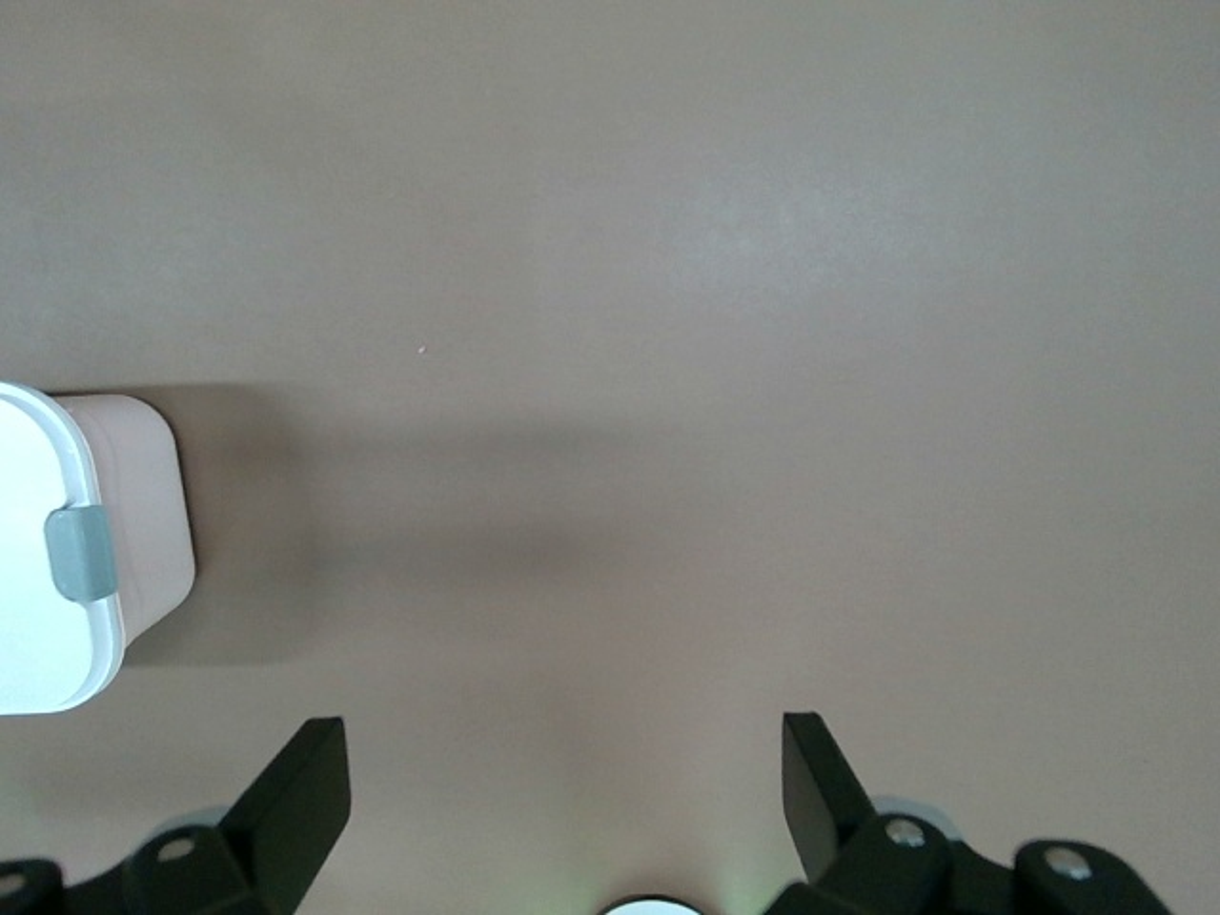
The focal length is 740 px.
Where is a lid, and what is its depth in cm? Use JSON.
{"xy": [61, 624], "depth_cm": 50.8}
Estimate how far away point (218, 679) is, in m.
0.69
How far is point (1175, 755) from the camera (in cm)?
64.3
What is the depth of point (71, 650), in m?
0.51
